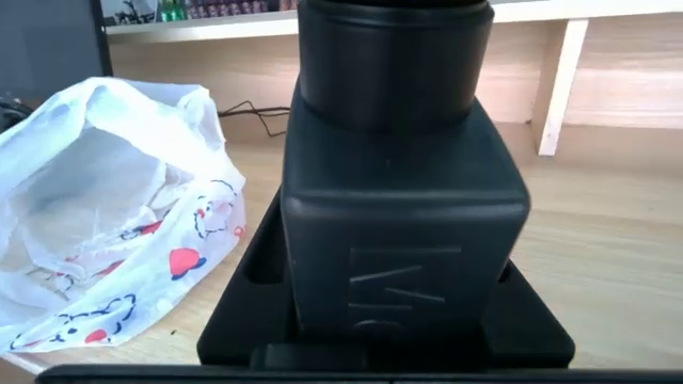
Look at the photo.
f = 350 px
Can you measure the spot at (451, 299) to the spot at (58, 133), in cm? Roughly is fine.
47 cm.
The spot at (658, 134) vs the spot at (376, 125): is the first one nearer the camera? Return a boolean.
False
Quick one: depth of the spot at (451, 299), in cm? Roughly is fine.
6 cm.
Estimate depth: the spot at (58, 133). I need it in cm. Roughly is fine.
39 cm.
